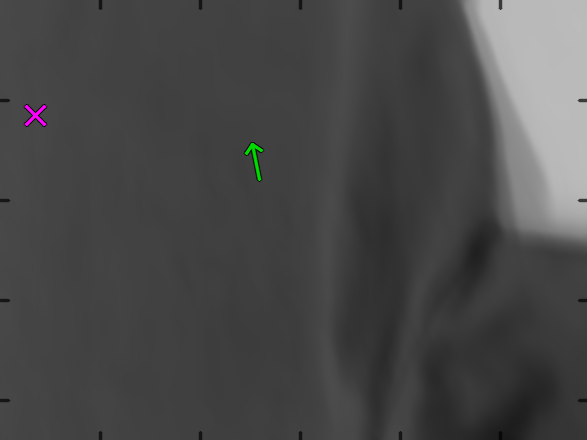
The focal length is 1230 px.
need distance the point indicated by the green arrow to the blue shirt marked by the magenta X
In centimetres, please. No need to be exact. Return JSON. {"result_cm": 7}
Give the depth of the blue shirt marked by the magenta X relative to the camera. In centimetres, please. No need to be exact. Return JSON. {"result_cm": 34}
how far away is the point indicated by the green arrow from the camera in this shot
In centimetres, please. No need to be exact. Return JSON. {"result_cm": 29}
